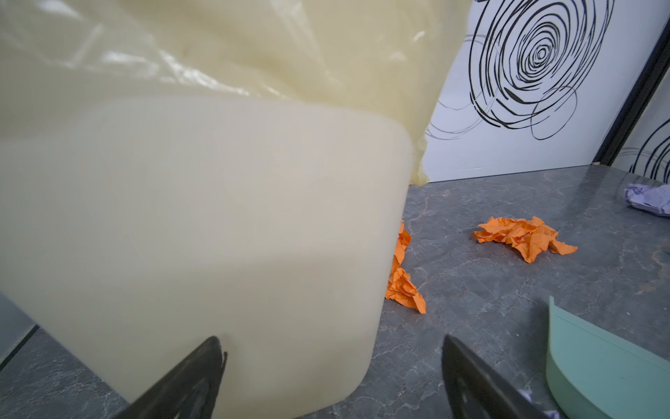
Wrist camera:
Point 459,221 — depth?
About 407 mm

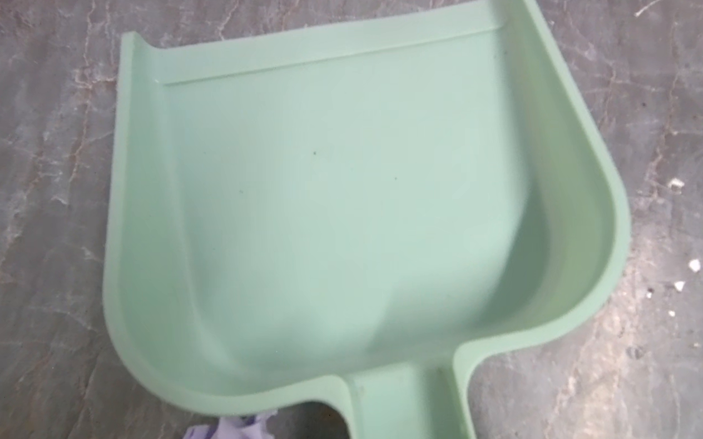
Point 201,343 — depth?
About 123 mm

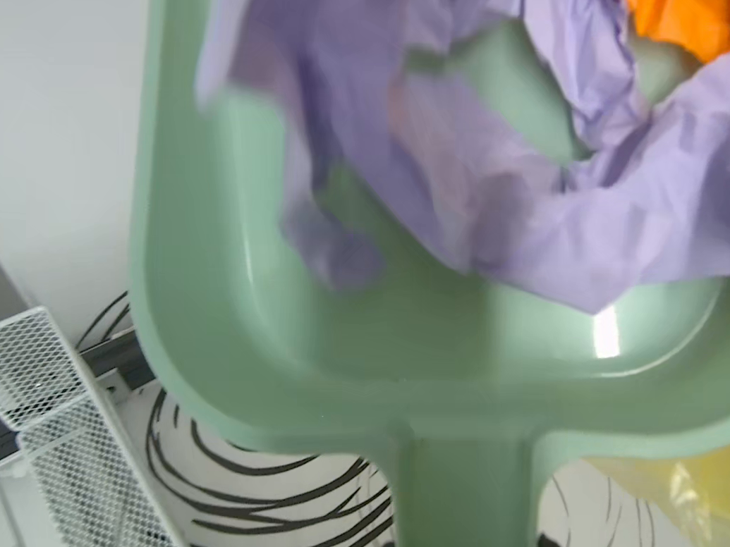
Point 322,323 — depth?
About 126 mm

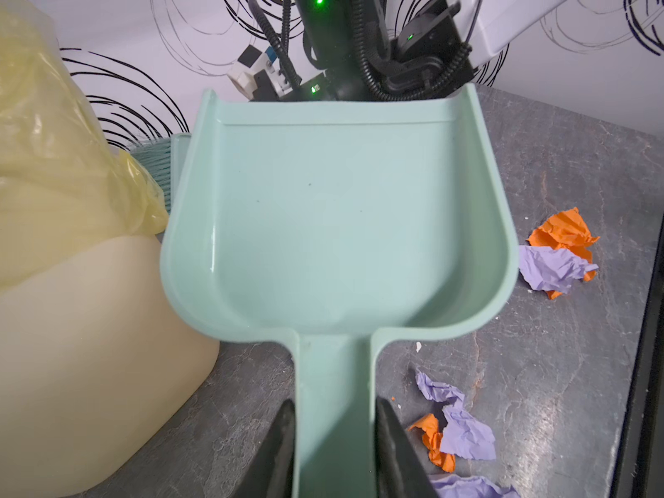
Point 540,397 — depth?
About 280 mm

